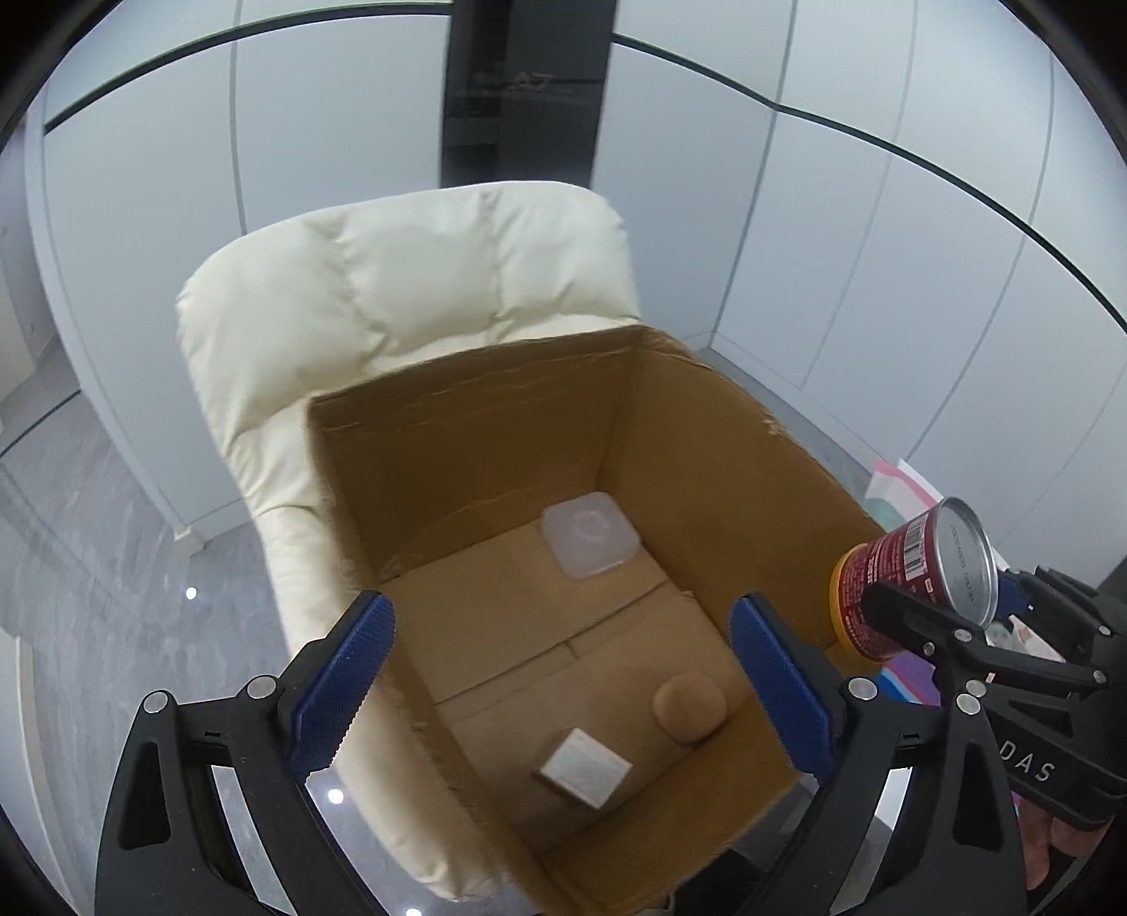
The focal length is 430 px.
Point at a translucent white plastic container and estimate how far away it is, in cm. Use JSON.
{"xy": [589, 533], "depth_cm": 42.0}
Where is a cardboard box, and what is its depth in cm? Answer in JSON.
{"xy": [440, 459], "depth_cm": 33.1}
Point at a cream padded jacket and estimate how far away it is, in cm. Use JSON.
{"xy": [326, 300], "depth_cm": 33.1}
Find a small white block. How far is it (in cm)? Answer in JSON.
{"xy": [584, 768], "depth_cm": 27.8}
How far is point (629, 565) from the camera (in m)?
0.427
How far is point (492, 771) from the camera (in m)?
0.276
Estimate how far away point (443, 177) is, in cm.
65.5
